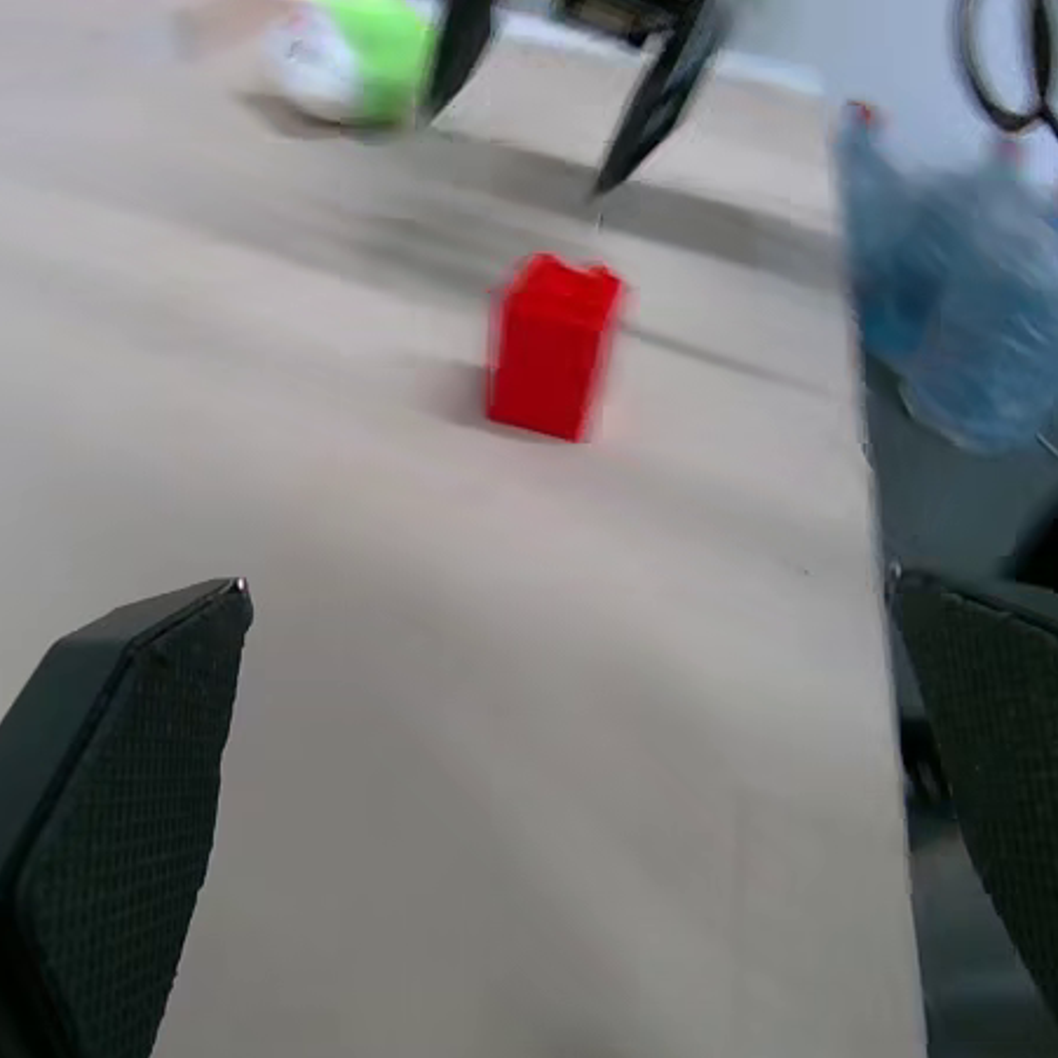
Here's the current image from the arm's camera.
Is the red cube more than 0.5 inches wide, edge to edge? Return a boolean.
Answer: True
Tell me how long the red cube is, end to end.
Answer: The overall length of the red cube works out to 1.9 inches.
